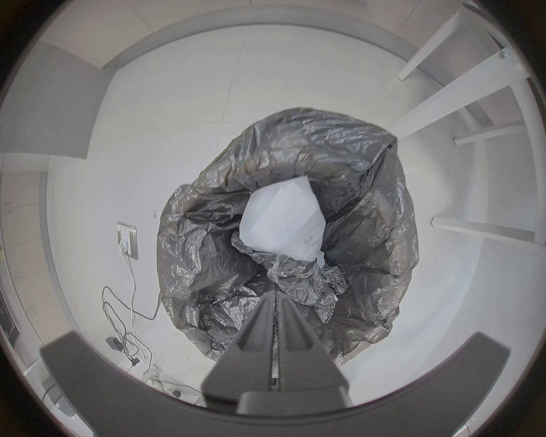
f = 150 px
The z-distance from the camera to the surface at (256, 97) is 0.313 metres.
The surface at (213, 127) is at a depth of 0.328 metres.
From the lens, the surface at (168, 195) is about 0.356 metres away.
Of the surface at (157, 309) and the surface at (365, 96), the lower depth value goes to the surface at (365, 96).
The distance from the surface at (157, 309) to the surface at (256, 97) is 0.769 metres.
The 3D distance between the surface at (213, 127) and the surface at (365, 96) comes to 0.429 metres.
